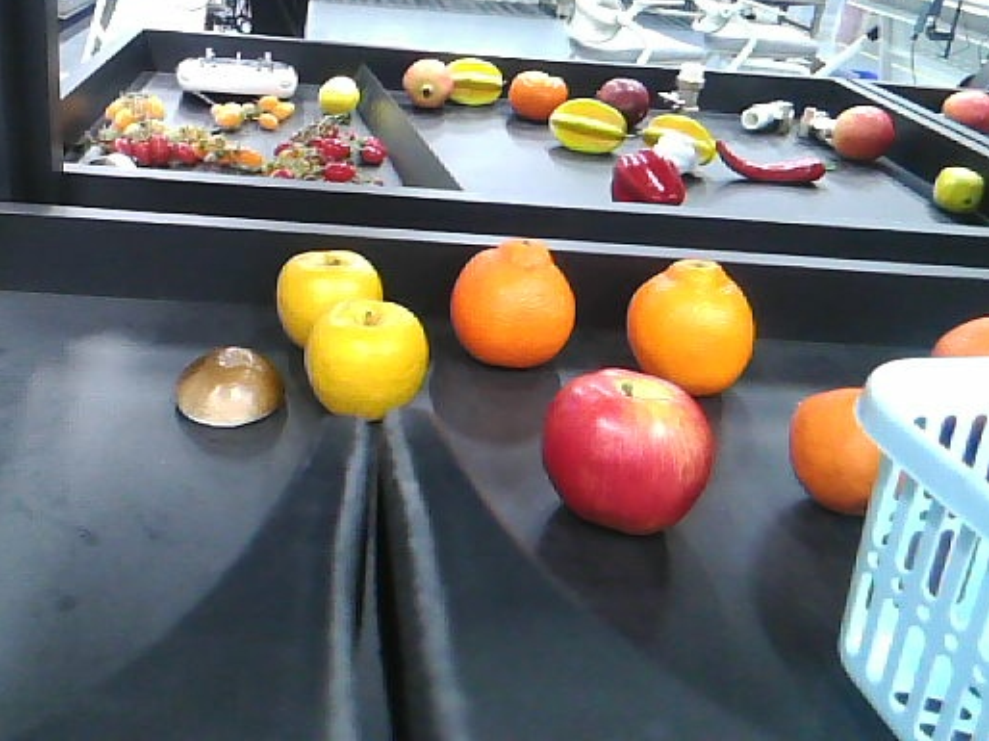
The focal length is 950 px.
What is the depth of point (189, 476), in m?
0.571
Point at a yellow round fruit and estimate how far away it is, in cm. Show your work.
Location: (366, 355)
Edge pixels: (304, 359), (428, 359)
Size in the image = 428 - 304 = 124 px
Real size: about 8.3 cm
Distance = focal length * real size / size in the image = 950 * 8.3 / 124 = 63.6 cm
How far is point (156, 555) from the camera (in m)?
0.505
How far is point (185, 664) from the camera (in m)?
0.067
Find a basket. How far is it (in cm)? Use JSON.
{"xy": [926, 643], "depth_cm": 40.8}
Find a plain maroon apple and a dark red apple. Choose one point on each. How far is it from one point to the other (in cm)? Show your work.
Plain maroon apple: at (626, 437), depth: about 52.9 cm
Dark red apple: at (862, 135), depth: about 135.5 cm
Difference in the image plane: about 60.6 cm
Depth difference = 135.5 - 52.9 = 82.6 cm
Straight-line distance = sqrt(difference in the image plane^2 + depth difference^2) = sqrt(60.6^2 + 82.6^2) = 102.4 cm
